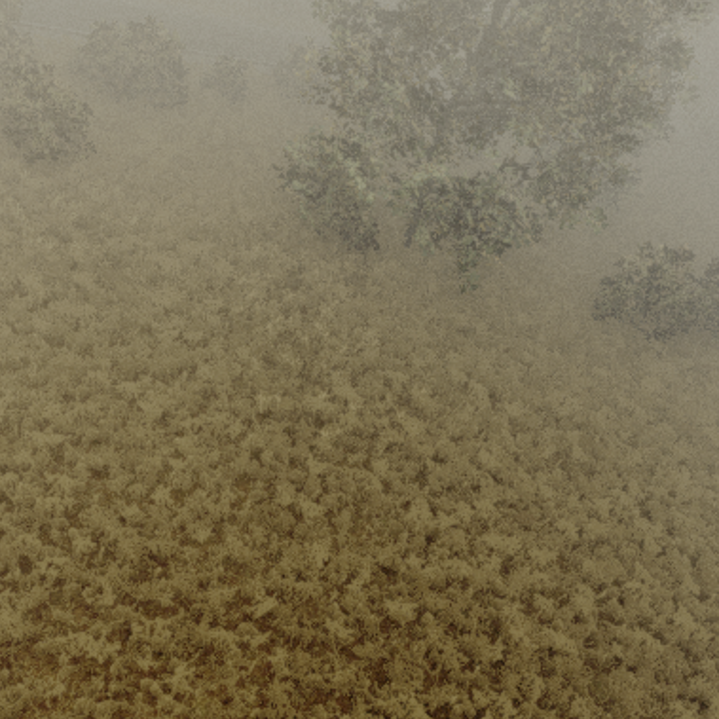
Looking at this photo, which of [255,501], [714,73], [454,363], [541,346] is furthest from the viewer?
[714,73]

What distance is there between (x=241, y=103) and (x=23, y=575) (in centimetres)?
2712

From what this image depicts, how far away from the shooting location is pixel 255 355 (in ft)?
52.5

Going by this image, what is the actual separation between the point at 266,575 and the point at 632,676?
7.76 metres

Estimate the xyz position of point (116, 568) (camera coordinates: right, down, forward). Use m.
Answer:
(-4.39, 3.82, 10.86)

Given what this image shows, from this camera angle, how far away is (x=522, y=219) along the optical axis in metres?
22.8

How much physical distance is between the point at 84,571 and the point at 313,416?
6554mm

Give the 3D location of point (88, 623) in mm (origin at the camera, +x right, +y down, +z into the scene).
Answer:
(-4604, 4522, 10129)

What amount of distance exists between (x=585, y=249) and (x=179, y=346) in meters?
21.2

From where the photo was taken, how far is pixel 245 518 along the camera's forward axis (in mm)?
12519

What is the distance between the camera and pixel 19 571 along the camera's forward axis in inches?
403

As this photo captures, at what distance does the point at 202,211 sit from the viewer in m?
21.8

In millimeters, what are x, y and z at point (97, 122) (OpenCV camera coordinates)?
(-10134, -9078, 24714)

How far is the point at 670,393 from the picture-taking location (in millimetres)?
21289

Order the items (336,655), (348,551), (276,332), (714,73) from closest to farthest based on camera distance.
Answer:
(336,655) → (348,551) → (276,332) → (714,73)

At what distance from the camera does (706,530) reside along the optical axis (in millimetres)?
15871

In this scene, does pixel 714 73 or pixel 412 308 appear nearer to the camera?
pixel 412 308

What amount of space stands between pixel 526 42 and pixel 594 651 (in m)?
16.8

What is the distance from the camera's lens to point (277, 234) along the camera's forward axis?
866 inches

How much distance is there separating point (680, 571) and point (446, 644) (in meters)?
7.04

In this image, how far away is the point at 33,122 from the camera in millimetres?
20323

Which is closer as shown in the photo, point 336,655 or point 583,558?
point 336,655

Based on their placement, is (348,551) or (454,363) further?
(454,363)
